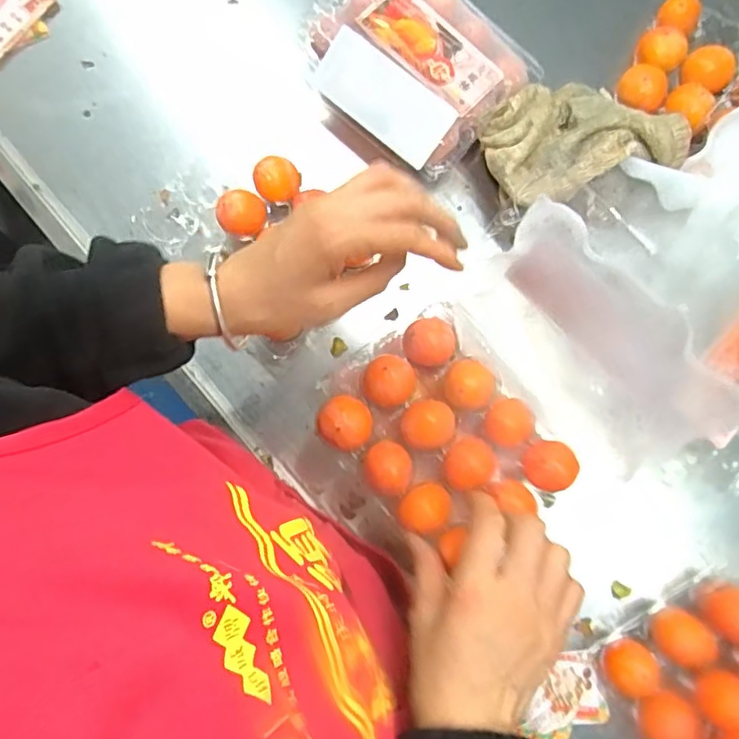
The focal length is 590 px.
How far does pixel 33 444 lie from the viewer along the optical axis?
0.729 feet

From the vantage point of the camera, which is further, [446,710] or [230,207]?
[230,207]

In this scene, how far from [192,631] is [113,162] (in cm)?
52.3

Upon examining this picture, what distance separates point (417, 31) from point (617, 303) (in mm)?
332

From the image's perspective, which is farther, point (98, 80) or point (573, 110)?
point (98, 80)

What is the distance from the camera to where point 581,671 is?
0.476 m

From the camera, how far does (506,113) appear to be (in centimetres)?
52.2

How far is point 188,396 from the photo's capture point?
1.717 ft

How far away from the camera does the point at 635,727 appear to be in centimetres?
46.0

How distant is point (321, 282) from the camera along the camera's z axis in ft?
1.140

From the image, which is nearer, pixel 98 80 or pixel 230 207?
pixel 230 207

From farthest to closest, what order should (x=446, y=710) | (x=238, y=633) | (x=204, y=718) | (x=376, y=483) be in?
(x=376, y=483) > (x=446, y=710) > (x=238, y=633) > (x=204, y=718)

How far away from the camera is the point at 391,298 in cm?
56.8

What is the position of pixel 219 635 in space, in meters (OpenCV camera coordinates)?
(-0.052, 0.092, 0.206)

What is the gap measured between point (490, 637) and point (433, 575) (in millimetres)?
89

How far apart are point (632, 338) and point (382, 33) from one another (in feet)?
1.193

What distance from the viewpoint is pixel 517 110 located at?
1.717 feet

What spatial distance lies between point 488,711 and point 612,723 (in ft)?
0.655

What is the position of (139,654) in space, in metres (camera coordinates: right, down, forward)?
(-0.066, 0.081, 0.169)

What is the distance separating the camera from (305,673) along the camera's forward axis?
23.2 cm

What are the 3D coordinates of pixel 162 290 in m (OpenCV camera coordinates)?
(-0.120, -0.045, 0.343)

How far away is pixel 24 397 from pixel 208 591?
114 mm

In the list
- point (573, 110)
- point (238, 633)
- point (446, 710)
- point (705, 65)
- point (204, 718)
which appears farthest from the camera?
point (705, 65)
